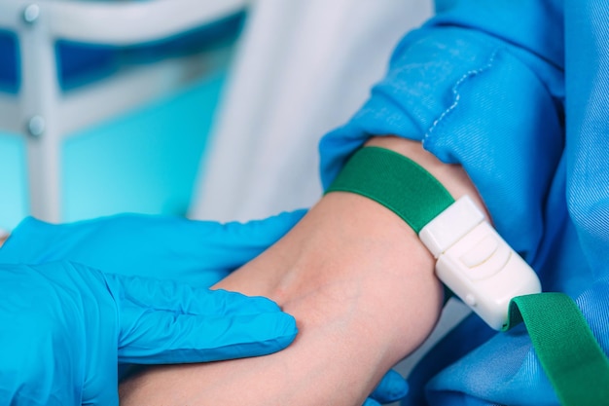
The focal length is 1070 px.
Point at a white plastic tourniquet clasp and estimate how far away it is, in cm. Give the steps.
Pixel: (478, 262)
Opposite edges: (440, 213), (509, 304)
Size in the image = sqrt((509 - 440)^2 + (304 - 213)^2) = 114 px
Actual size ≈ 4.6 cm
Depth = focal length * actual size / size in the image = 1070 * 4.6 / 114 = 43.2 cm
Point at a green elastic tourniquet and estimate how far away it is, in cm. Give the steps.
Pixel: (394, 185)
Opposite edges: (345, 165), (447, 207)
Size in the image = sqrt((447 - 345)^2 + (207 - 165)^2) = 110 px
Actual size ≈ 4.6 cm
Depth = focal length * actual size / size in the image = 1070 * 4.6 / 110 = 44.7 cm
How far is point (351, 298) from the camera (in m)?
0.437
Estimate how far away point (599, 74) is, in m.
0.424
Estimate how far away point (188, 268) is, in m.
0.482
